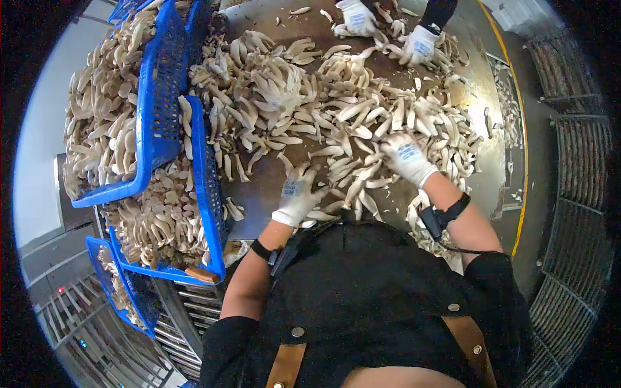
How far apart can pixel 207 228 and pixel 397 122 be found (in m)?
0.522

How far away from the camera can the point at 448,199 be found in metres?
0.338

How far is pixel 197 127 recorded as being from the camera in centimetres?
36.8

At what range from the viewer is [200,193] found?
38.9cm

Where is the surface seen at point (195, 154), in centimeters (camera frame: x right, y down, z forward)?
(-27.1, -10.3, 37.6)

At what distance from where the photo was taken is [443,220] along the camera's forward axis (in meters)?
0.334

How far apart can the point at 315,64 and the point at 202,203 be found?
0.473 m

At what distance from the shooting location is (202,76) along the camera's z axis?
0.382 m

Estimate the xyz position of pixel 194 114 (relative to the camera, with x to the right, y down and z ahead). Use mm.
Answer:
(-278, -196, 358)

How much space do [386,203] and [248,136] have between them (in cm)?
42.3

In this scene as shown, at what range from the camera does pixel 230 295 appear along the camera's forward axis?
0.975 feet

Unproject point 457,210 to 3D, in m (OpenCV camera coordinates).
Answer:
(0.274, 0.021, 0.319)

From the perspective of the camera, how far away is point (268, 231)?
1.366 ft

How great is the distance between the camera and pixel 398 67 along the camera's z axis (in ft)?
1.500

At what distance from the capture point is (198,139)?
0.374 meters
